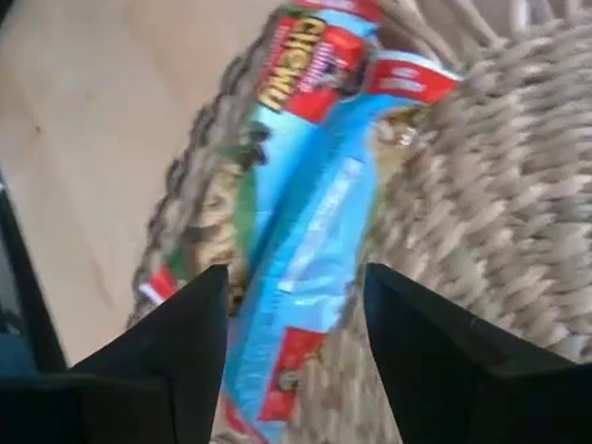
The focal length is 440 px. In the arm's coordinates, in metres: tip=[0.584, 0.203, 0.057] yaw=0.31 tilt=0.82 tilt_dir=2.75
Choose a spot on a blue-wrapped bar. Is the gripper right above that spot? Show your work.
Blue-wrapped bar: at (322, 265)
Going straight down, the gripper lands at: (352, 277)
Gap right in the picture ~ -0.010 m
Gap up in the picture ~ 0.003 m
Picture right, in the arm's axes = (cos(yaw), sin(yaw)) = (cos(0.31), sin(0.31)) = (0.952, 0.305)
Picture up, in the arm's axes = (-sin(yaw), cos(yaw)) = (-0.305, 0.952)
Move = gap right * picture right + gap up * picture up = -0.010 * (0.952, 0.305) + 0.003 * (-0.305, 0.952) = (-0.010, 0.000) m
New position = tip + move = (0.584, 0.203) + (-0.010, 0.000) = (0.574, 0.203) m
Length of the move = sqrt((-0.010)**2 + 0.000**2) = 0.010 m
Lined up (within 0.02 m)? 0.010 < 0.02, so yes
